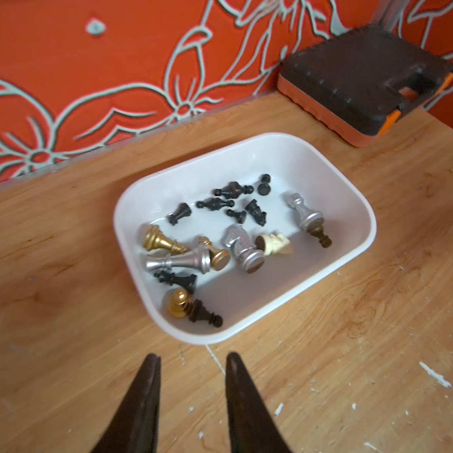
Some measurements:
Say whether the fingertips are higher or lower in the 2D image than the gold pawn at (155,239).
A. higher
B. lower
B. lower
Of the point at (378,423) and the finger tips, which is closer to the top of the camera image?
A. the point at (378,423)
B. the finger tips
B. the finger tips
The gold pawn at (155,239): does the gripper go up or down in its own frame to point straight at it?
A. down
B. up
A. down
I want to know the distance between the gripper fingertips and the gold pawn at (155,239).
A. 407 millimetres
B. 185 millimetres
B. 185 millimetres
